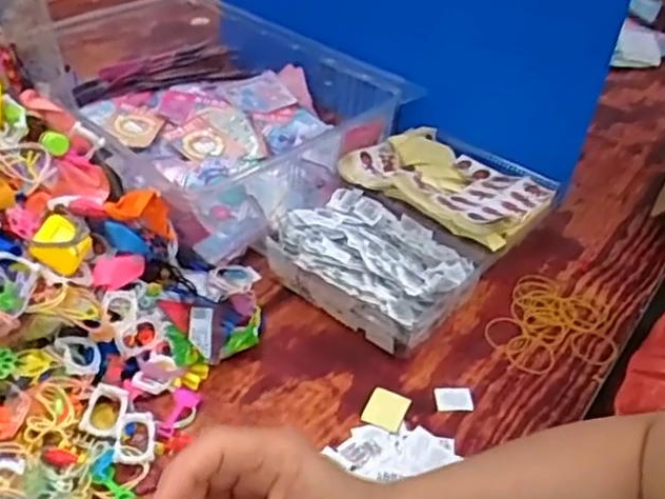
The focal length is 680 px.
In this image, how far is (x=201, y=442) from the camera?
319 millimetres

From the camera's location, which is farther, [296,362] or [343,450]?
[296,362]

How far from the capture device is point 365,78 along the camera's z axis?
2.940 ft

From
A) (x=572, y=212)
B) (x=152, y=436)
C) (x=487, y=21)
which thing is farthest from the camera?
(x=572, y=212)

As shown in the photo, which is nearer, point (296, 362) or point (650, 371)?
point (650, 371)

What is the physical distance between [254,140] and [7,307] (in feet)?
1.223

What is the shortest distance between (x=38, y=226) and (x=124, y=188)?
0.523 feet

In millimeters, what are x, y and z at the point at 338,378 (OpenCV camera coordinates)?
(5, 118, 626)

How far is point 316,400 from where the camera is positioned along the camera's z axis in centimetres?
60.7

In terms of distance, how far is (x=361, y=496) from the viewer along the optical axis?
349mm

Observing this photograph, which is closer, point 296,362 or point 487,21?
point 296,362

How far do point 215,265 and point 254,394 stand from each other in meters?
0.163

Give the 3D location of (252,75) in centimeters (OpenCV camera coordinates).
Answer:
(-11.2, -24.2, 95.0)

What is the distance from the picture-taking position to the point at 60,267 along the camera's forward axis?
1.986ft

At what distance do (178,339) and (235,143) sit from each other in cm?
29.0

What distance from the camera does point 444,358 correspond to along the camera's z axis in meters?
0.650

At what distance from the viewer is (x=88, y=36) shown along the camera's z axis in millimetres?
1170

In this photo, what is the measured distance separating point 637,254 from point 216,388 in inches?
19.60

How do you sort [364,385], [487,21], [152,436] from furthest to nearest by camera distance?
[487,21]
[364,385]
[152,436]

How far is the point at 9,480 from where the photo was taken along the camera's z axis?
510 mm

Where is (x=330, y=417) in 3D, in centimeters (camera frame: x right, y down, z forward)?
(-0.1, 14.6, 59.5)

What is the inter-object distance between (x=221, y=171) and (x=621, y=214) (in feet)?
1.609

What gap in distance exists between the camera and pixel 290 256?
0.673 meters
